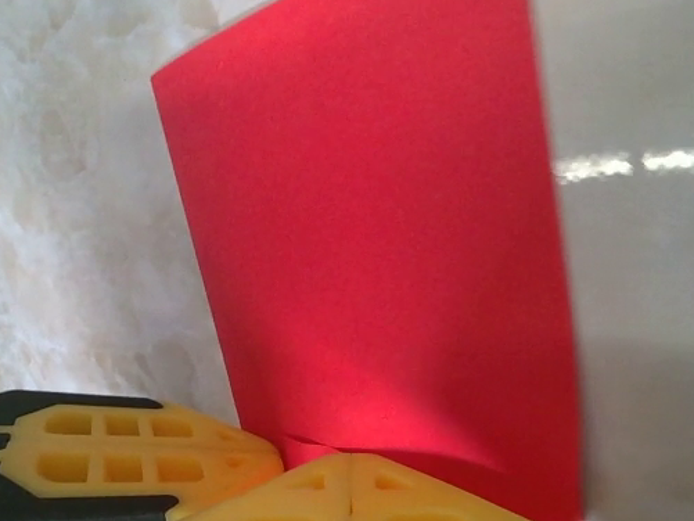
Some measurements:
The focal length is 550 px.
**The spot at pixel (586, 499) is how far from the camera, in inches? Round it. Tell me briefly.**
The camera is separated from the spot at pixel (586, 499) by 3 inches.

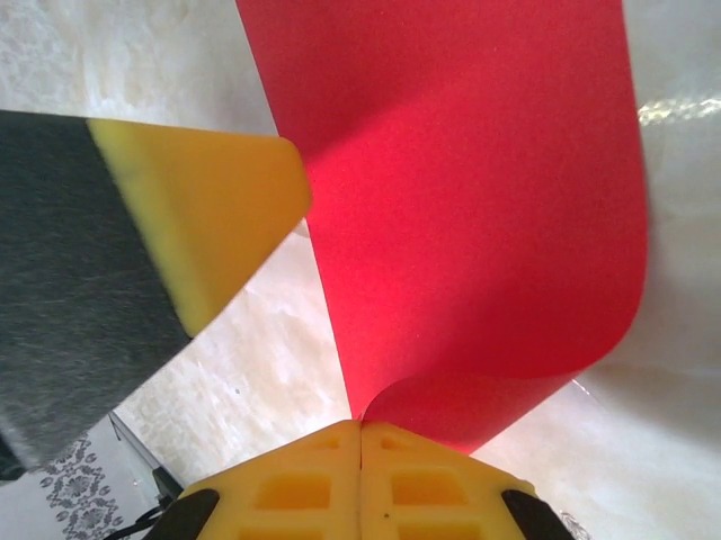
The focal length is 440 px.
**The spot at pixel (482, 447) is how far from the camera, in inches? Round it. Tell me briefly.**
The camera is separated from the spot at pixel (482, 447) by 5 inches.

